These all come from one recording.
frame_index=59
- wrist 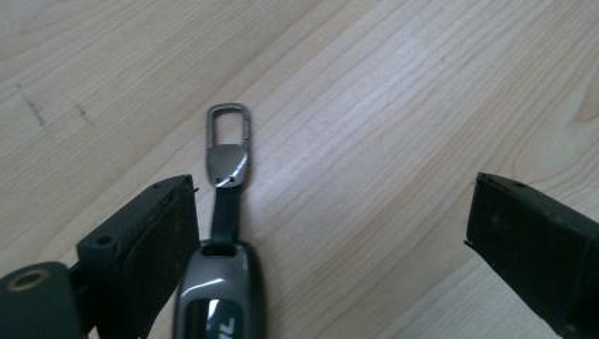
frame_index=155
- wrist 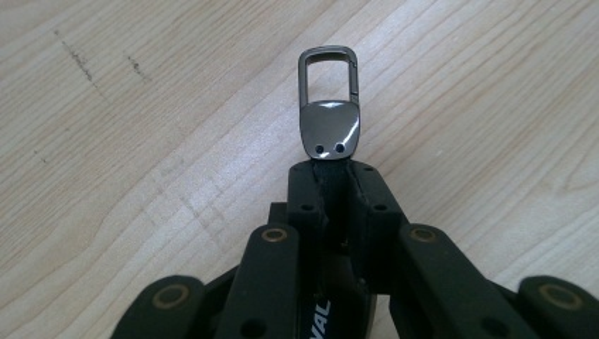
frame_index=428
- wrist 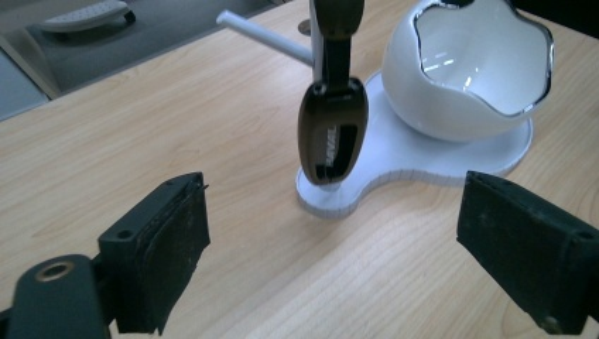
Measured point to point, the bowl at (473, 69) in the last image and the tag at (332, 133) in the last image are 0.214 metres apart.
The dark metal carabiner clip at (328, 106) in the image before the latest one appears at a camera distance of 0.094 metres.
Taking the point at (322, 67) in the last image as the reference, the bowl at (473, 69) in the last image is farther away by 0.154 metres.
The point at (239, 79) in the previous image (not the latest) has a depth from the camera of 0.140 metres.
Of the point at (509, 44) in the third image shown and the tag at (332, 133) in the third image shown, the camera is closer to the tag at (332, 133) in the third image shown.
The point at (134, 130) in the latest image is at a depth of 0.330 metres.
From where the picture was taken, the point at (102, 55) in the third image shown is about 1.453 metres away.
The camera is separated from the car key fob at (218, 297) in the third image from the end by 0.123 metres.
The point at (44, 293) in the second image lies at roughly 0.144 metres from the camera.
